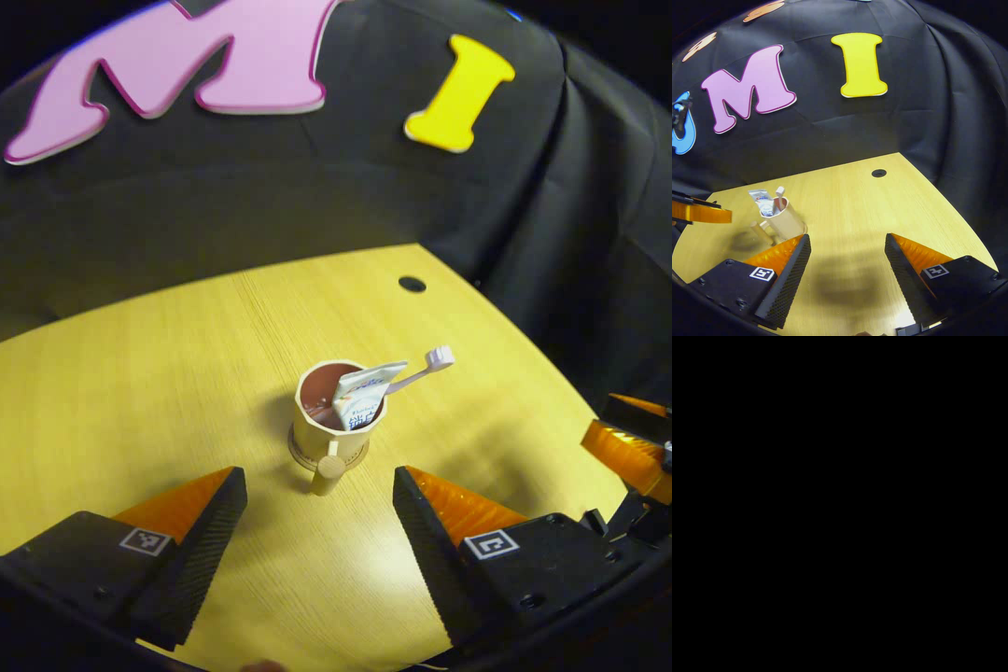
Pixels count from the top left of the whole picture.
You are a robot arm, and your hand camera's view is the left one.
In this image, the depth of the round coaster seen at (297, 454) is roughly 27.5 centimeters.
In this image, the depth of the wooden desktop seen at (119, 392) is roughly 27.8 centimeters.
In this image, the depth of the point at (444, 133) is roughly 30.7 centimeters.
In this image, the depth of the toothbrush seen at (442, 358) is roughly 17.8 centimeters.
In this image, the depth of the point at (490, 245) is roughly 64.4 centimeters.
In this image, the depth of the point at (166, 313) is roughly 37.5 centimeters.
